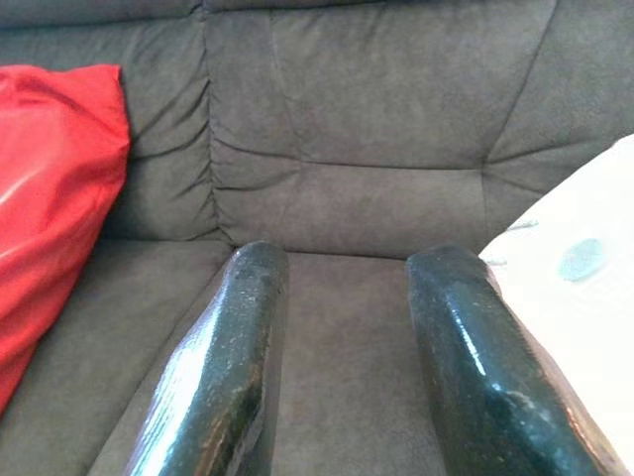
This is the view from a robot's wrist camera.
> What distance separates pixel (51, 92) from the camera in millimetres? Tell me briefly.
Along the camera's viewing axis, pixel (51, 92) is 547 millimetres out.
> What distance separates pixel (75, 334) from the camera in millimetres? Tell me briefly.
Along the camera's viewing axis, pixel (75, 334) is 474 millimetres out.
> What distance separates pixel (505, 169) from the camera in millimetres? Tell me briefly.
Along the camera's viewing axis, pixel (505, 169) is 478 millimetres out.
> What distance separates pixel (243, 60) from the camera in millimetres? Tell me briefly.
Along the camera's viewing axis, pixel (243, 60) is 527 millimetres out.
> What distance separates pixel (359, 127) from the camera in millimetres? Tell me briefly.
Along the camera's viewing axis, pixel (359, 127) is 499 millimetres out.
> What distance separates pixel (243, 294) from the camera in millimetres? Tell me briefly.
Along the camera's viewing axis, pixel (243, 294) is 70 millimetres out.
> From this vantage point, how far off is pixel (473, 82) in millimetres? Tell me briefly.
From where the picture was taken, pixel (473, 82) is about 451 millimetres away.
